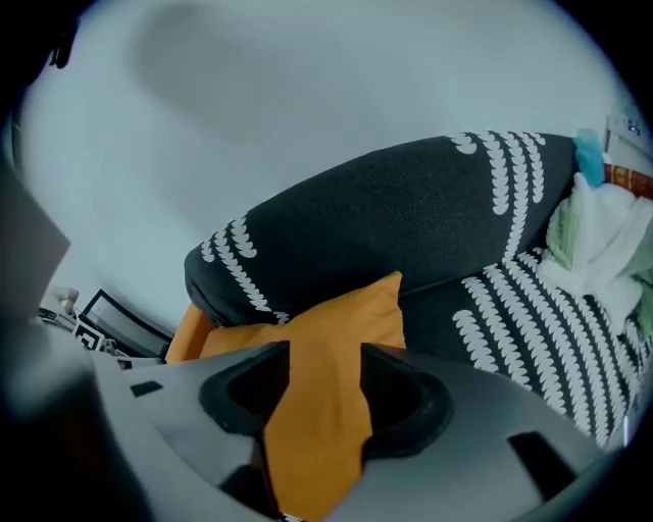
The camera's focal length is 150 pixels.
- If you stretched a string from the spot at x=381, y=309 straight to the spot at x=327, y=322, how long would it be, in cm? A rough figure will do.
- 7 cm
- What's the camera depth reading for the spot at x=459, y=251, in cm? A rough figure will do.
- 25 cm
- Depth estimate for the spot at x=381, y=309, please. (Unit: cm) A rough figure will do.
- 20 cm
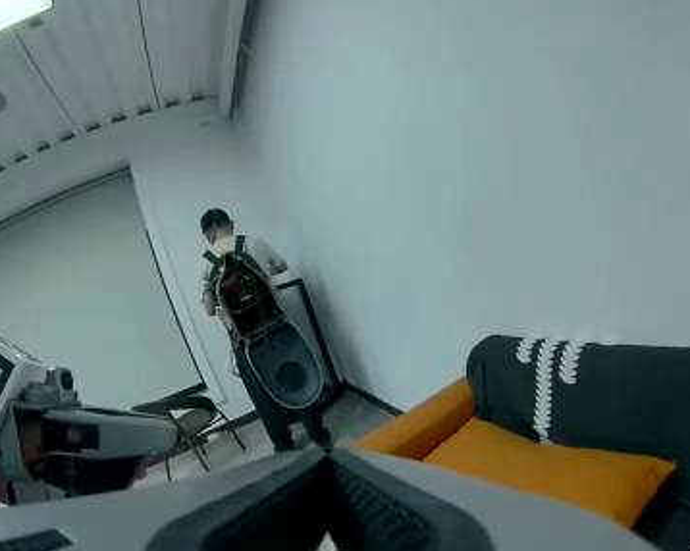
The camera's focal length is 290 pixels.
- If you stretched a string from the spot at x=465, y=201 straight to the spot at x=390, y=31, how long would it be, in cm? A rough figure will do.
- 60 cm
- What's the camera depth reading for the spot at x=390, y=31, in cm? A rough figure will do.
- 79 cm
- Depth estimate for the spot at x=575, y=168, please. (Unit: cm) A rough figure will do.
- 50 cm
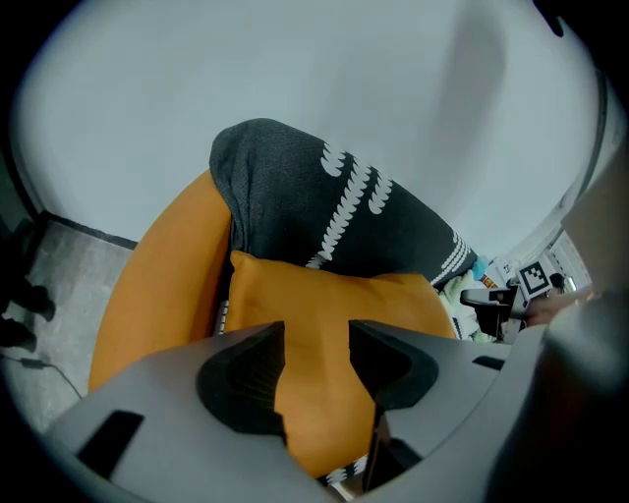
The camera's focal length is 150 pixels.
- If you stretched a string from the spot at x=288, y=375 straight to the spot at x=297, y=281, how long would it be, in cm? A rough figure will do.
- 14 cm
- What's the camera depth reading for the spot at x=406, y=269, in cm? A rough figure will do.
- 47 cm
- Depth estimate for the spot at x=401, y=209, please. (Unit: cm) A rough figure will do.
- 33 cm
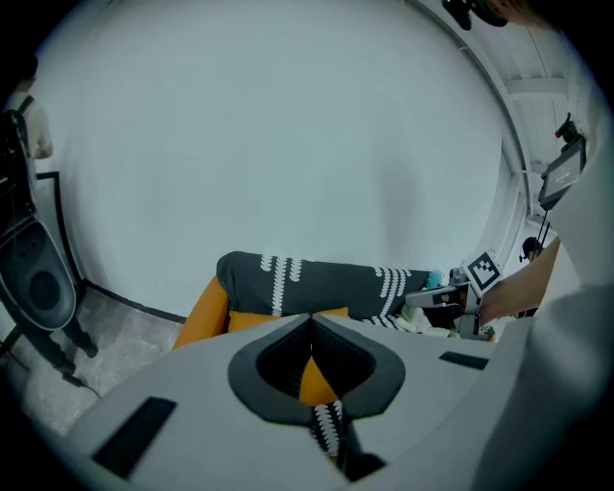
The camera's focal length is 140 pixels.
- If you stretched a string from the spot at x=404, y=205 straight to the spot at x=420, y=244, how long would it be, in cm? A rough figure will do.
- 30 cm
- What's the camera depth reading for the spot at x=399, y=180, in cm? A rough figure will do.
- 60 cm
- Depth estimate for the spot at x=317, y=212, please. (Unit: cm) A rough figure will do.
- 60 cm
